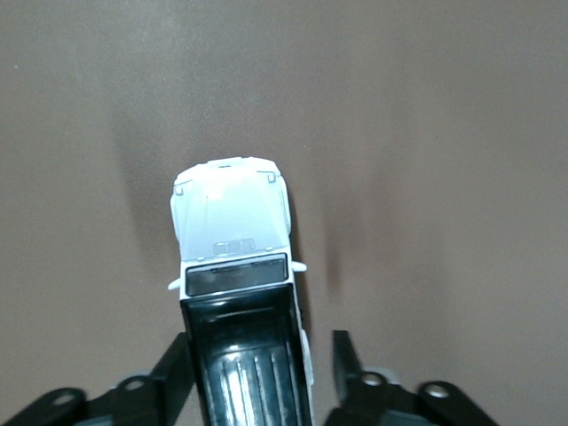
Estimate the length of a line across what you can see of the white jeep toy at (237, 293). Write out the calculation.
Real size ≈ 4.5 cm
Opposite edges: (180, 297), (296, 289)
Size in pixels = √((296 − 180)² + (297 − 289)²) = 116 px
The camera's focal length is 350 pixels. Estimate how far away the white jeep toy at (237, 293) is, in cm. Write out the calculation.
Distance = focal length × real size ÷ size in pixels = 350 × 4.5 ÷ 116 = 13.6 cm
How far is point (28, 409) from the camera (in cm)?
10.1
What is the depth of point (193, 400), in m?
0.18
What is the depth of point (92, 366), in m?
0.18
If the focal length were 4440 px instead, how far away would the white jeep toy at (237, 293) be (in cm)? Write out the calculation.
Distance = focal length × real size ÷ size in pixels = 4440 × 4.5 ÷ 116 = 172.2 cm
